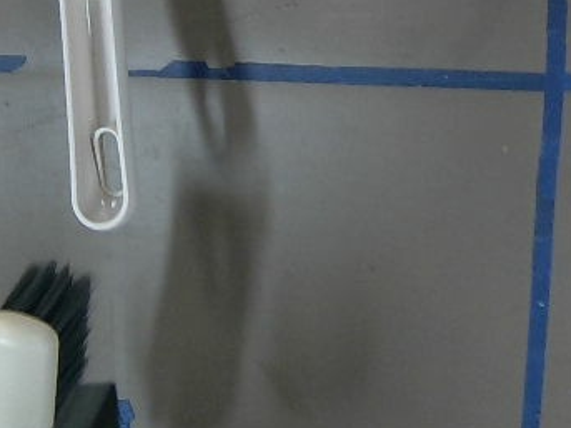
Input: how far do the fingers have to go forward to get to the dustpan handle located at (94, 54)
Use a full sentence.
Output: Along the gripper's pointing direction, the dustpan handle located at (94, 54) lies ahead of the fingertips by 0.223 m.
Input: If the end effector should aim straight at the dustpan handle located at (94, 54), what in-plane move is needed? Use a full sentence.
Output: To face the dustpan handle located at (94, 54) head-on, the hand should translate 0.108 m to the left and 0.064 m up.
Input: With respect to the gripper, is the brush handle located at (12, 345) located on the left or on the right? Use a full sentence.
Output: Relative to the end effector, the brush handle located at (12, 345) falls on the left.
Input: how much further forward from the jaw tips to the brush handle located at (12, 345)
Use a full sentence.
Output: The gripper's remaining advance to be level with the brush handle located at (12, 345) is 0.177 m.
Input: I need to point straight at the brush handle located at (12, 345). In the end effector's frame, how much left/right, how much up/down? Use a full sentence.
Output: It's 0.136 m to the left and 0.064 m down in the gripper's frame.
